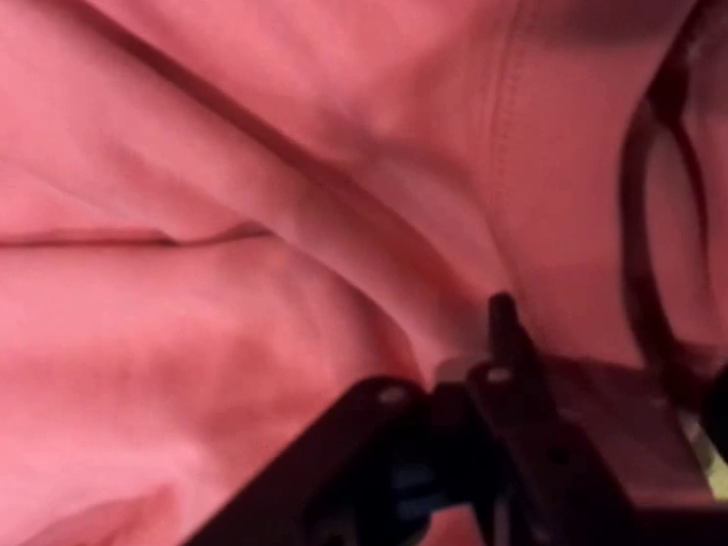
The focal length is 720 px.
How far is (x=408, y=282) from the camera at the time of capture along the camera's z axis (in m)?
0.164

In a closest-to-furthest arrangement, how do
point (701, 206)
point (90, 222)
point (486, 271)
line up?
point (701, 206)
point (486, 271)
point (90, 222)

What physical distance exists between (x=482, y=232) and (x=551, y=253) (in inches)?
0.87

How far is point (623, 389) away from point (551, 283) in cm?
2.7

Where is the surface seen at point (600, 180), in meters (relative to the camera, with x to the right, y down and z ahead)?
(0.044, -0.017, 0.129)

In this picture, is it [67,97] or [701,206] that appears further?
[67,97]

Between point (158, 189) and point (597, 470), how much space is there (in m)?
0.120

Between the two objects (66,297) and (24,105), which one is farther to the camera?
(66,297)

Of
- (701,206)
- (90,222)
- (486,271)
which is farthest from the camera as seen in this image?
(90,222)

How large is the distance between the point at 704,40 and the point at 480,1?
0.041 meters

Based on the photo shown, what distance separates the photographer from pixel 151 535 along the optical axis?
21.5 cm

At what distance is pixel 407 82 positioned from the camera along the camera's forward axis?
5.66 inches

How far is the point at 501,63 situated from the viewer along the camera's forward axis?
127 millimetres

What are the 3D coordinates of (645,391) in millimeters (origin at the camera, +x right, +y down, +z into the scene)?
(57, 24, 140)

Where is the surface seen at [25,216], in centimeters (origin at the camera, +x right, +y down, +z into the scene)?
(-8.2, -1.4, 18.9)

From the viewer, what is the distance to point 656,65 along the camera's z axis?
120mm

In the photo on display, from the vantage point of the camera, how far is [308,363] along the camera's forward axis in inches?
7.00

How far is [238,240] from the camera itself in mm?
176

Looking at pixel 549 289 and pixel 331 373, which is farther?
pixel 331 373

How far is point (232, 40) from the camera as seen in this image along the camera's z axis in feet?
0.498

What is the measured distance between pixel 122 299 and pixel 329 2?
9.1 cm

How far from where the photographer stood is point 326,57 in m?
0.146

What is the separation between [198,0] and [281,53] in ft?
0.062
